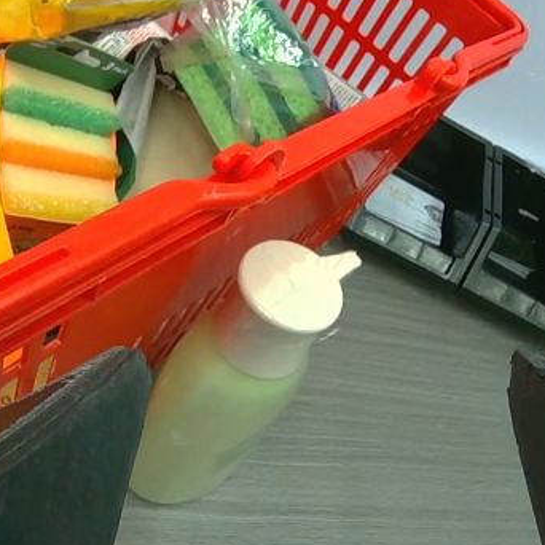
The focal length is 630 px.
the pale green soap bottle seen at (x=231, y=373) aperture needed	5.7 centimetres
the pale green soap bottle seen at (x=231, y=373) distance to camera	27.6 centimetres
